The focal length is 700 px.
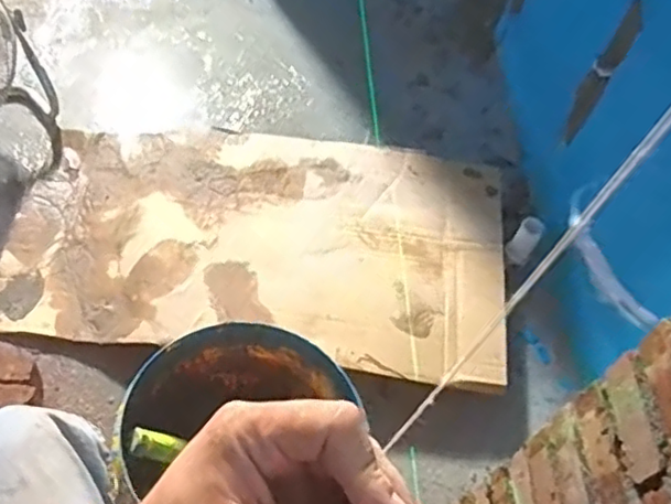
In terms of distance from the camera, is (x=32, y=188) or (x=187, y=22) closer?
(x=32, y=188)

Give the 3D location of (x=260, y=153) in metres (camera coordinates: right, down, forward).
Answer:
(-0.164, -0.206, 1.489)

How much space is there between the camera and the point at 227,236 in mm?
1355

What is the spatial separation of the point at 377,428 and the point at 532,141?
0.68m

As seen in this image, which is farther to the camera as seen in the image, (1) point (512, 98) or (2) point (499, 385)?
(1) point (512, 98)

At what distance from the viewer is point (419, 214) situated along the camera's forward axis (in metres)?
1.46

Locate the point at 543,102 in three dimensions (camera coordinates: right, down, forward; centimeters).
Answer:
(40.8, -29.9, 152.9)

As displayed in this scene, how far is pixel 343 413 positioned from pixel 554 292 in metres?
1.17

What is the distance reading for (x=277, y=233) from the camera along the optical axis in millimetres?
1388

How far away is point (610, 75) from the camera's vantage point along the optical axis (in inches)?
52.83

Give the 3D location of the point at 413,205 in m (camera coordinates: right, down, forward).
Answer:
(0.149, -0.091, 1.467)

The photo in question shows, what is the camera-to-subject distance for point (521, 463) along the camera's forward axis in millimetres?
811

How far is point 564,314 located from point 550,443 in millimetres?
643

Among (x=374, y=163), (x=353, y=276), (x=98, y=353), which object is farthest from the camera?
(x=374, y=163)

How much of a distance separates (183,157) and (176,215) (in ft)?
0.49

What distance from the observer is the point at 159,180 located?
1.45 metres

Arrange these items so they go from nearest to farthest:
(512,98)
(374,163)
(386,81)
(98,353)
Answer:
1. (98,353)
2. (374,163)
3. (512,98)
4. (386,81)

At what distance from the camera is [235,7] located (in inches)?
76.31

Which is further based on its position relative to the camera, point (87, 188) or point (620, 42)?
point (87, 188)

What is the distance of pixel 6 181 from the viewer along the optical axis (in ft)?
4.75

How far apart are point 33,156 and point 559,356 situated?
1164mm

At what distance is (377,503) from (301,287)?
1074 millimetres

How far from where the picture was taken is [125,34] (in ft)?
5.97
